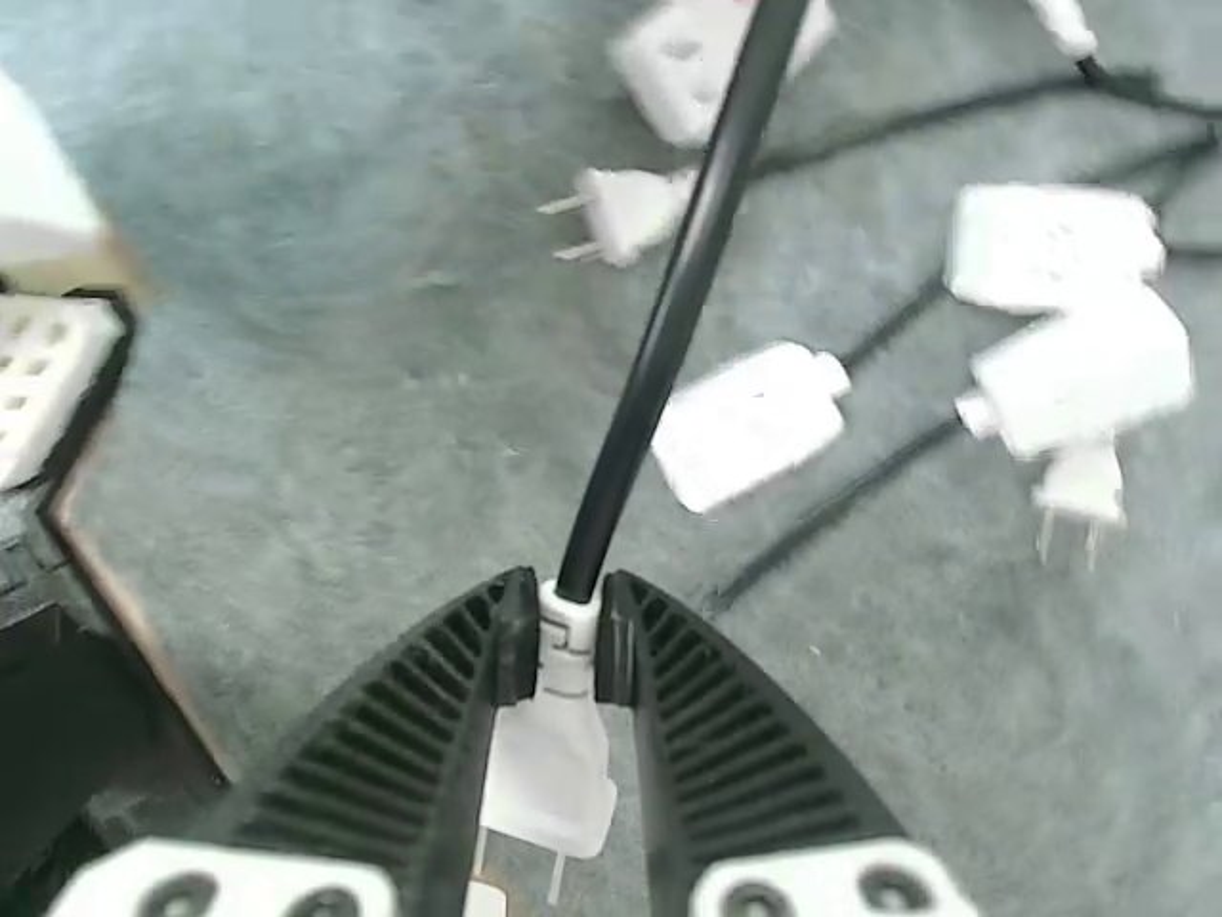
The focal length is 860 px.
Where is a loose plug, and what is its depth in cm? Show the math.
Location: (623, 216)
Edge pixels: (617, 170), (619, 265)
Size in pixels = sqrt((619 - 617)**2 + (265 - 170)**2) = 95 px
True size ~ 2.4 cm
Distance = focal length * true size / size in pixels = 860 * 2.4 / 95 = 21.7 cm
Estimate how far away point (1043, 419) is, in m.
0.241
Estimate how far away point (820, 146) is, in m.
0.241
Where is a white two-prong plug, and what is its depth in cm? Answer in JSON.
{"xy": [552, 774], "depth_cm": 13.5}
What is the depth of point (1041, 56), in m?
0.243
